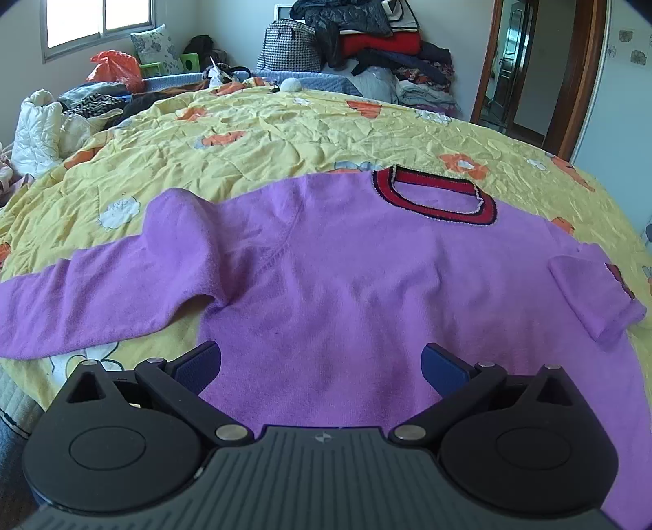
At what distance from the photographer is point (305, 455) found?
2.09 inches

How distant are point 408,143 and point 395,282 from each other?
0.382 meters

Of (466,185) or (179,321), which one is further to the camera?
(466,185)

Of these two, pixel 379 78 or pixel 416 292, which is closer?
pixel 416 292

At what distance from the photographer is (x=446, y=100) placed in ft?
5.858

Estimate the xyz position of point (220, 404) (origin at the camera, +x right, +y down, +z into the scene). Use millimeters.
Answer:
(-67, 86, 180)

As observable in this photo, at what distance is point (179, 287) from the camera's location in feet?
0.721

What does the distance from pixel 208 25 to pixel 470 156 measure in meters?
2.989

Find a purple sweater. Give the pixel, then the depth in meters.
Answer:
(351, 294), 0.253 meters

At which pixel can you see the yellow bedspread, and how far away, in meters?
(265,139), 0.474 meters

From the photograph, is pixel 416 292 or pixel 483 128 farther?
pixel 483 128

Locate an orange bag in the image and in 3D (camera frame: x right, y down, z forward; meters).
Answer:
(114, 69), at (-1.020, -1.000, 0.968)

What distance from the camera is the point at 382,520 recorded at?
0.121 ft

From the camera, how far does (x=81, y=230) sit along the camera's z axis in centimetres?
29.4

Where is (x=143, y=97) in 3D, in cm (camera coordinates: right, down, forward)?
(-51.5, -50.8, 65.3)

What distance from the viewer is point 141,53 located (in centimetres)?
156.2

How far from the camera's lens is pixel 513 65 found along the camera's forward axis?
274.7cm

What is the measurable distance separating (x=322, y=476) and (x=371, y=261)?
24.6 centimetres

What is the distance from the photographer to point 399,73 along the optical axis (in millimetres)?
1709

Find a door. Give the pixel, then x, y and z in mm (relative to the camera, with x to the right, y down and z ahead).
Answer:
(508, 62), at (2575, -2927, 2860)

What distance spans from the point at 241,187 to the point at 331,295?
0.205 m
